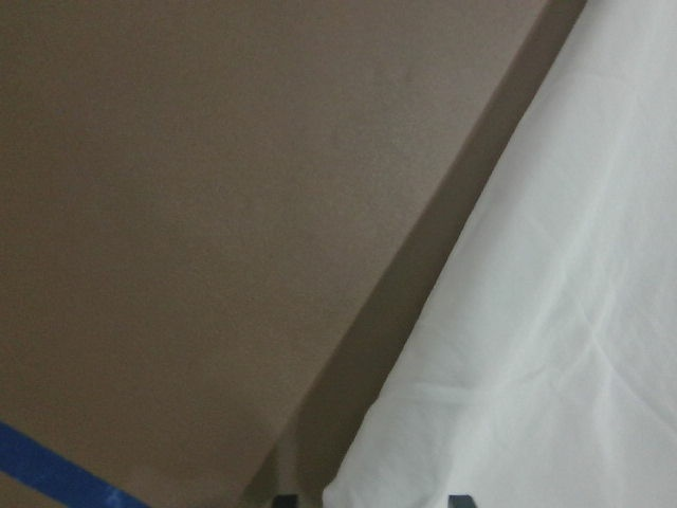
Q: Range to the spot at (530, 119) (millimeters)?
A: Close to 212 millimeters.
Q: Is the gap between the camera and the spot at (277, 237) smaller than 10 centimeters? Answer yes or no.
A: no
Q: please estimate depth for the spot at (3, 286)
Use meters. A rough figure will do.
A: I'd estimate 0.13 meters.
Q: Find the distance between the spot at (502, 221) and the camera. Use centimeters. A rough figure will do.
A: The depth is 20 centimeters.
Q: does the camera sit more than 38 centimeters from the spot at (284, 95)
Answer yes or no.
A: no
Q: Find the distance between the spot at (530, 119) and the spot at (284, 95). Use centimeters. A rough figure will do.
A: Just about 11 centimeters.
